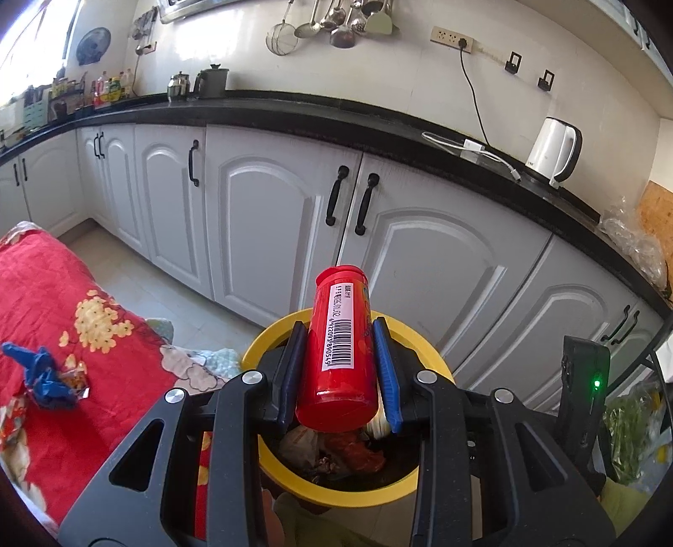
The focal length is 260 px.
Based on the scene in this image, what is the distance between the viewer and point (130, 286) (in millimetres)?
891

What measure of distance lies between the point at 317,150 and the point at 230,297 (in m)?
0.563

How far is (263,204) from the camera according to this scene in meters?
0.561

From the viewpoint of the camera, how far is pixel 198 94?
84.6cm

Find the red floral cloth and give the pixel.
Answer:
(55, 295)

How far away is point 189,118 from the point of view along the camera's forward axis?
488 millimetres

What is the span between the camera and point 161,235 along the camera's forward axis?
0.792 metres

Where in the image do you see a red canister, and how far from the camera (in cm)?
(339, 358), 9.3 cm

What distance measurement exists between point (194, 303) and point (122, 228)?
56.6 cm

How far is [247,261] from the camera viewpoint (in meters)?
0.675

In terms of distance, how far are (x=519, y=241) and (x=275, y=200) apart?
510mm

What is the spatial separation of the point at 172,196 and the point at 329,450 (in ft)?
2.577

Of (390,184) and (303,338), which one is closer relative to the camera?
(303,338)

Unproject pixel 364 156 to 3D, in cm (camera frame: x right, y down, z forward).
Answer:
(5.2, -19.8, 43.1)

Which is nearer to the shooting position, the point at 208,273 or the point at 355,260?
the point at 355,260

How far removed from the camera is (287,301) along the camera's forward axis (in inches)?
27.64

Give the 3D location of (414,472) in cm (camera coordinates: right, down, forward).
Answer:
(8.3, 21.5, 20.1)

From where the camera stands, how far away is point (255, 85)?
924mm
